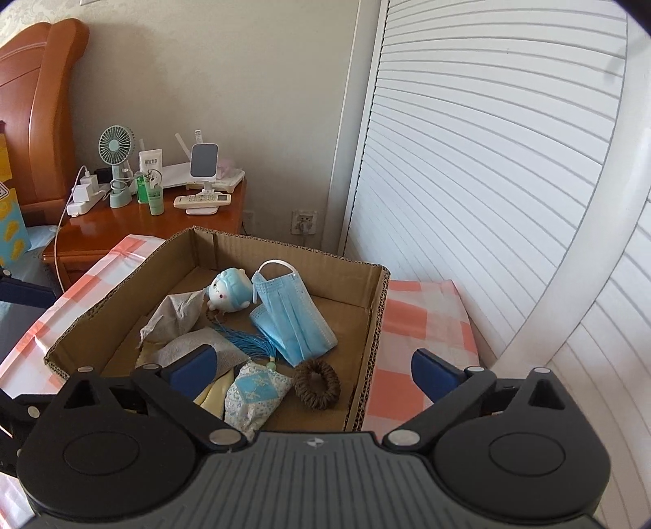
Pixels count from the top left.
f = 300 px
> The brown scrunchie width?
3.8 centimetres
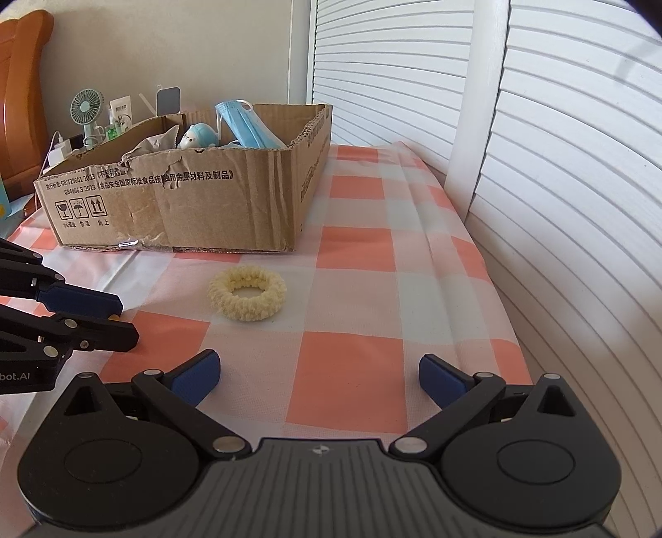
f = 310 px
> The cream scrunchie width?
4.7 centimetres
